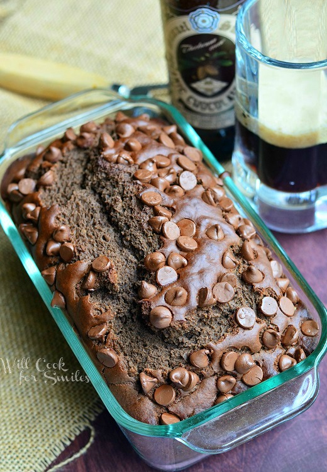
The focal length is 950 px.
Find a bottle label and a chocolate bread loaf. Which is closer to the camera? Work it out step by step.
Bottle label: pixel (202, 66), depth ≈ 69.1 cm
Chocolate bread loaf: pixel (157, 268), depth ≈ 57.6 cm
Comparison: 57.6 < 69.1
Closer to the camera: chocolate bread loaf
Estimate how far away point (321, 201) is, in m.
0.70
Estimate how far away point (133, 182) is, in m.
0.61
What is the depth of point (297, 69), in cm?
61.1
